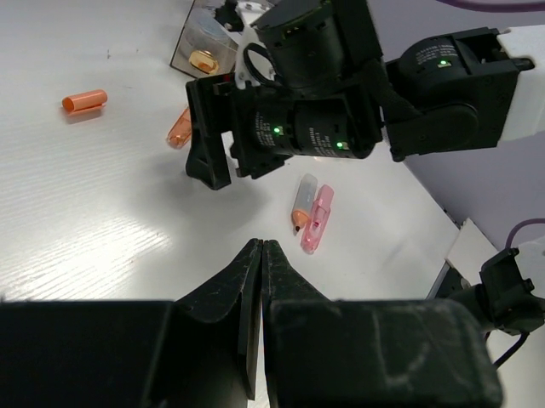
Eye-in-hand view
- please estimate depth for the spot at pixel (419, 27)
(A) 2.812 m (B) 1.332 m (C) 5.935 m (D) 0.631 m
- D
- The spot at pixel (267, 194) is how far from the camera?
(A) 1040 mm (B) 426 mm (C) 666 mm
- B
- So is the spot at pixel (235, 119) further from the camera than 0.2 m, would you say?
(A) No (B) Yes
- B
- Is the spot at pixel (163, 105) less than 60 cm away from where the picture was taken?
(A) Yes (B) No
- A
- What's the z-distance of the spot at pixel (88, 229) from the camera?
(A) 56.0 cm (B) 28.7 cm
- B
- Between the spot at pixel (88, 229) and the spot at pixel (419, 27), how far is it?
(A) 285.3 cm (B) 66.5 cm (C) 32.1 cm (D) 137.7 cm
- B
